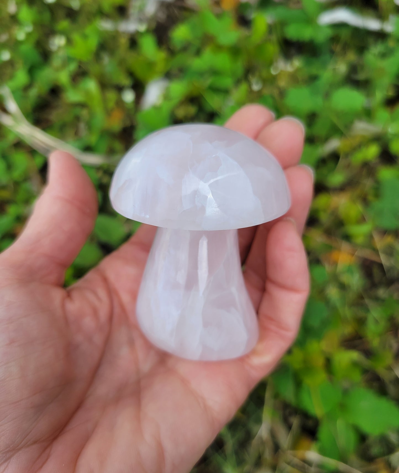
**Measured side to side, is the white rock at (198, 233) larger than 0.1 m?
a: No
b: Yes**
a

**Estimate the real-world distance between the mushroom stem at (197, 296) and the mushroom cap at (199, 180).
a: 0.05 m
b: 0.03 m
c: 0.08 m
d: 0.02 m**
a

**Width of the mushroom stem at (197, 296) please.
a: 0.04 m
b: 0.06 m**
a

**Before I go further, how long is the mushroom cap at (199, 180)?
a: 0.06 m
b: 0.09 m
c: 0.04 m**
a

